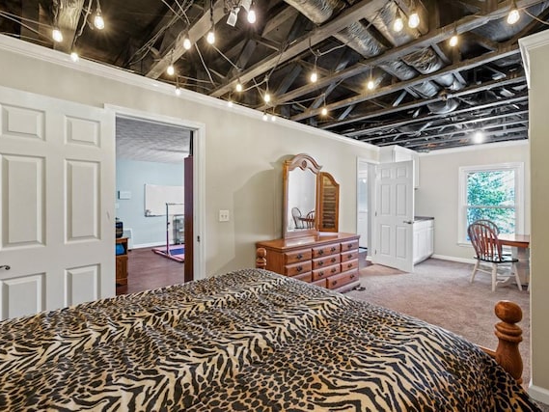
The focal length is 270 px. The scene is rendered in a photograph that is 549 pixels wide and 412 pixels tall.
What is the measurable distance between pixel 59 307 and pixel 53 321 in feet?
3.26

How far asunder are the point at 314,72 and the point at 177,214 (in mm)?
6495

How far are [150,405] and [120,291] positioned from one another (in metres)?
3.67

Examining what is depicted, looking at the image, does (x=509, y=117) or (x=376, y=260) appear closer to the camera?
(x=509, y=117)

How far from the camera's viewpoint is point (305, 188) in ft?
12.7

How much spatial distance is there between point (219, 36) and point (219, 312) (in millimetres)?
2156

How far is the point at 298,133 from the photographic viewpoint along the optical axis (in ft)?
12.7

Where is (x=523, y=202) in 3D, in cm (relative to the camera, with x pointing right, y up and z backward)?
(452, 7, -494)

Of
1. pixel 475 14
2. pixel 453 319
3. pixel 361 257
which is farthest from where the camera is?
pixel 361 257

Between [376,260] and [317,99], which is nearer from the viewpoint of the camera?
[317,99]

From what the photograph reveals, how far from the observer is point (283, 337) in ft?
3.46

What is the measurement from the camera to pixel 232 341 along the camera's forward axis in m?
1.00

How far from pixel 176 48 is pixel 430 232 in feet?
19.2

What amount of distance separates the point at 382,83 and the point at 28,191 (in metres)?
3.25

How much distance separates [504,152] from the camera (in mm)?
5109

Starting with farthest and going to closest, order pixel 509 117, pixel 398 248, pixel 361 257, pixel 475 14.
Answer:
pixel 361 257
pixel 398 248
pixel 509 117
pixel 475 14

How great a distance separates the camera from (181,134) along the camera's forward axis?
4.15 m

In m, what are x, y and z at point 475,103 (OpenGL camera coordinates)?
(2.31, 1.18, -3.13)

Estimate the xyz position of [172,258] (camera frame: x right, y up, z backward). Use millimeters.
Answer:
(-2222, -1133, -5903)

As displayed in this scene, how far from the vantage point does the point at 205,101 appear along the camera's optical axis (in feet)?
9.34

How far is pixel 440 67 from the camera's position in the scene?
92.4 inches

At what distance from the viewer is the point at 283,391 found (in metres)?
0.76

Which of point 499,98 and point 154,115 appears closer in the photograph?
point 154,115
